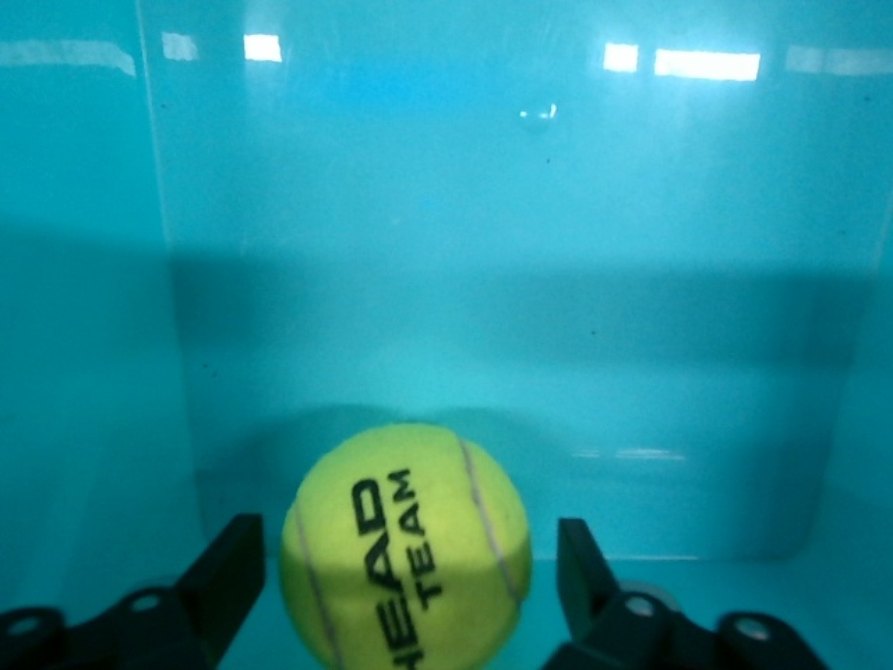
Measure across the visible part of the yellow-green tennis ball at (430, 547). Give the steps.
True size ≈ 6.2 cm
Opposite edges: (282, 547), (529, 547)
Size in pixels = 529 - 282 = 247 px
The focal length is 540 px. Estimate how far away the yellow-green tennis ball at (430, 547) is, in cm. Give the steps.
Distance from the camera = focal length * true size / size in pixels = 540 * 6.2 / 247 = 13.6 cm
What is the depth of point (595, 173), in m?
0.16
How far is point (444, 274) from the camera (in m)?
0.17
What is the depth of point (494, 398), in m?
0.18
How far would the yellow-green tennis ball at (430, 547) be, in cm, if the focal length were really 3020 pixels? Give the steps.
Distance from the camera = focal length * true size / size in pixels = 3020 * 6.2 / 247 = 75.8 cm
